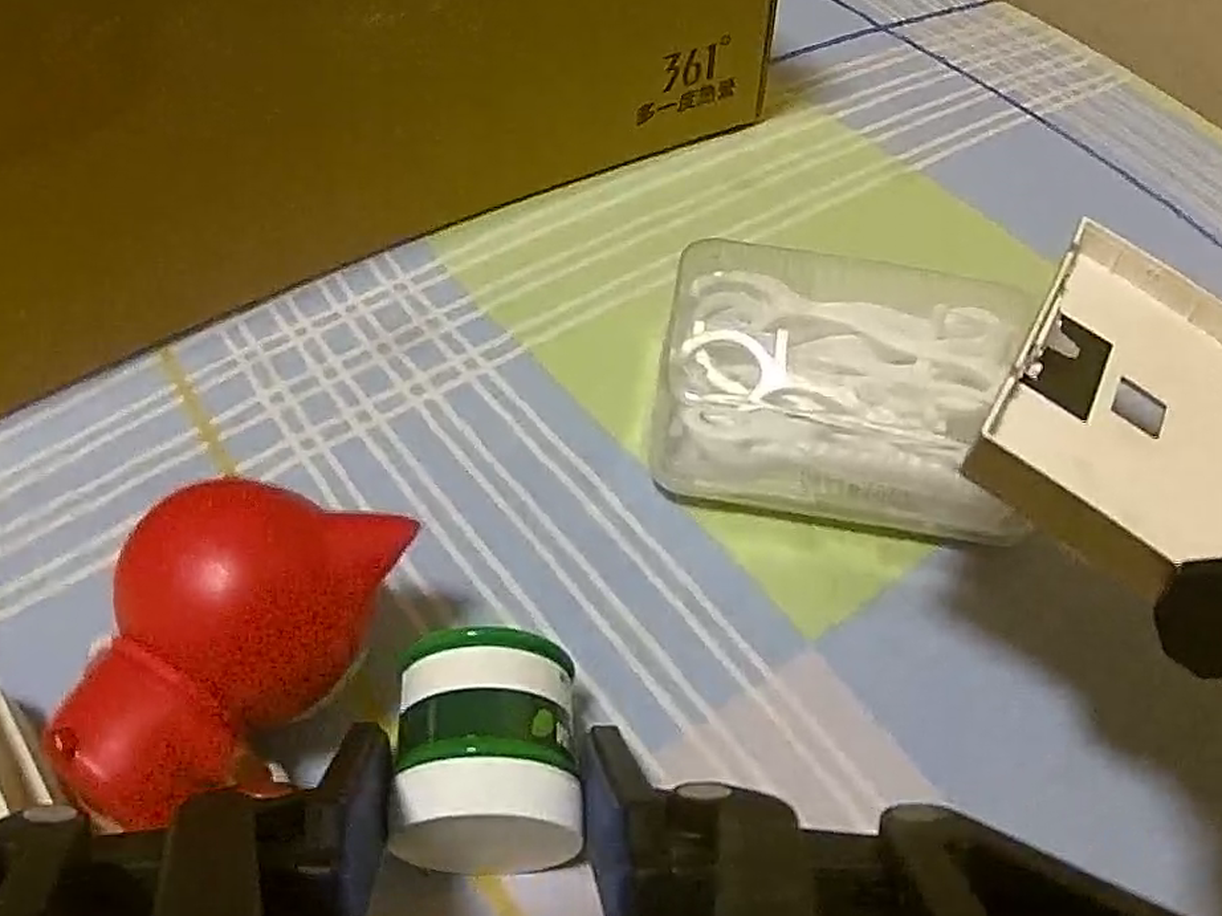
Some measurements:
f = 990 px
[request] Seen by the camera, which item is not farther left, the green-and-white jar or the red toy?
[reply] the green-and-white jar
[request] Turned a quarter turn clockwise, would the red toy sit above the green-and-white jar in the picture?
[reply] yes
